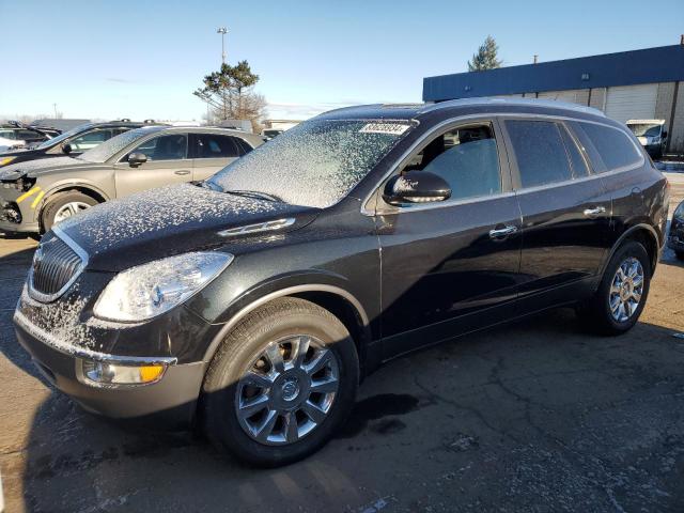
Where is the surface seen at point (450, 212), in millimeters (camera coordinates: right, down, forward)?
(648, -265, 3283)

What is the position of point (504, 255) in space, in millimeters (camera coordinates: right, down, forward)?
(1051, -3, 3543)

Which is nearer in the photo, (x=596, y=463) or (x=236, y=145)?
(x=596, y=463)

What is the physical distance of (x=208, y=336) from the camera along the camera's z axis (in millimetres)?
2412

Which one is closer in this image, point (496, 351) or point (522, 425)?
point (522, 425)

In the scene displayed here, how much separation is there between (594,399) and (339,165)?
220 centimetres

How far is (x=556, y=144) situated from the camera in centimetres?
400

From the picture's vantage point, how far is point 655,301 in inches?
220

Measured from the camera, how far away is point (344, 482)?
2641 millimetres

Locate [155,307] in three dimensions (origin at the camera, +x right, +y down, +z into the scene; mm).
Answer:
(-801, 218, 2361)

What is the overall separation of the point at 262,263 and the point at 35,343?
1.16m

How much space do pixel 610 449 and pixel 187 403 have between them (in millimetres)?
2217

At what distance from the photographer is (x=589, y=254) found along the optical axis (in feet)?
13.5

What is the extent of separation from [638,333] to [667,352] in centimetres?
42

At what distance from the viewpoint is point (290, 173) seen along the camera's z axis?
3.47m

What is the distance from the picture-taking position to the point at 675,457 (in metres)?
2.86

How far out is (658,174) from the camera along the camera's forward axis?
483cm

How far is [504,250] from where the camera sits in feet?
11.6

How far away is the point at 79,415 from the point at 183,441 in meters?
0.72

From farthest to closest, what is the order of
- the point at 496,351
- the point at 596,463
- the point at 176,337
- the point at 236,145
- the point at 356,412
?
the point at 236,145 → the point at 496,351 → the point at 356,412 → the point at 596,463 → the point at 176,337

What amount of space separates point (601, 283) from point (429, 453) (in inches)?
90.0

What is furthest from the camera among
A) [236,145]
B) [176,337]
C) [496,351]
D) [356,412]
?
[236,145]

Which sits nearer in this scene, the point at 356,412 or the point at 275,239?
the point at 275,239
